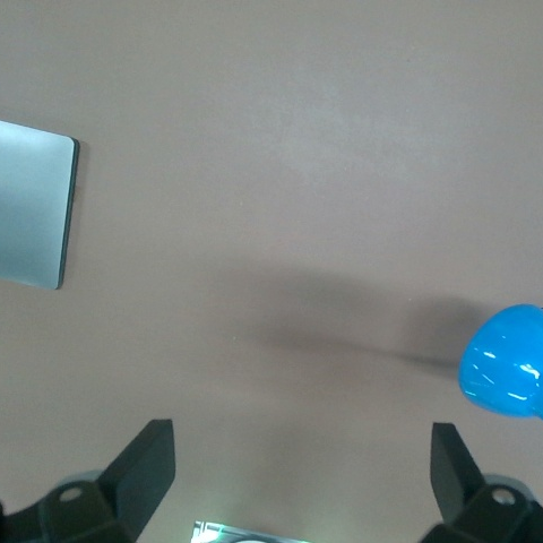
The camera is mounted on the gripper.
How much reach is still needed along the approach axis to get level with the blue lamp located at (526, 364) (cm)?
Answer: Roughly 21.4 cm.
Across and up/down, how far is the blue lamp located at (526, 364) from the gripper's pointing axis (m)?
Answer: It's 0.180 m right and 0.046 m down in the gripper's frame.
